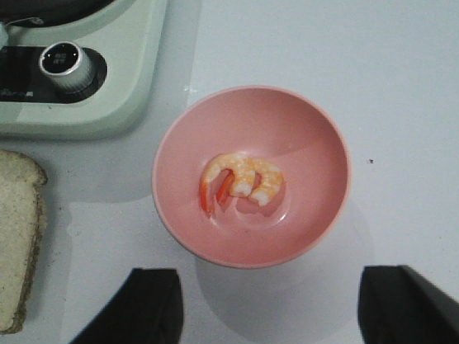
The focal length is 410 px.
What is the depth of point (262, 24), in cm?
39.6
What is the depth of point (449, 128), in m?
0.342
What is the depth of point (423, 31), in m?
0.381
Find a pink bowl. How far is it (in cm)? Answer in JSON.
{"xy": [270, 123], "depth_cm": 31.7}
